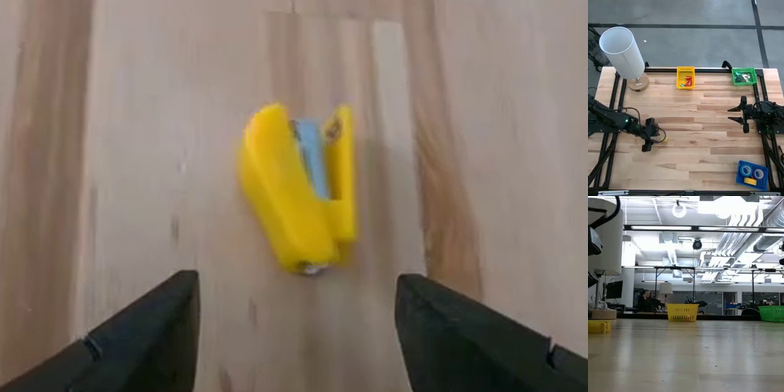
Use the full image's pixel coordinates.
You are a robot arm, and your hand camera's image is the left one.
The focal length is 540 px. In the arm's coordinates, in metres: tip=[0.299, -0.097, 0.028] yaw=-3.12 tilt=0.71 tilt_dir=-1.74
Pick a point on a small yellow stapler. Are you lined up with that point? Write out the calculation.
Small yellow stapler: at (299, 190)
Spot straight below the gripper: (276, 328)
Gap right in the image ≈ 0.003 m
Gap up in the image ≈ 0.029 m
Image right, in the arm's axes = (cos(yaw), sin(yaw)) = (cos(-3.12), sin(-3.12)) = (-1.000, -0.022)
Image up, in the arm's axes = (-sin(yaw), cos(yaw)) = (0.022, -1.000)
Move = gap right × image right + gap up × image up = 0.003 × (-1.000, -0.022) + 0.029 × (0.022, -1.000) = (-0.002, -0.029) m
Goal = tip + move = (0.299, -0.097) + (-0.002, -0.029) = (0.297, -0.126) m
Distance to move = √((-0.002)² + (-0.029)²) = 0.029 m
Lined up (within 0.02 m)? 0.029 ≥ 0.02, so no
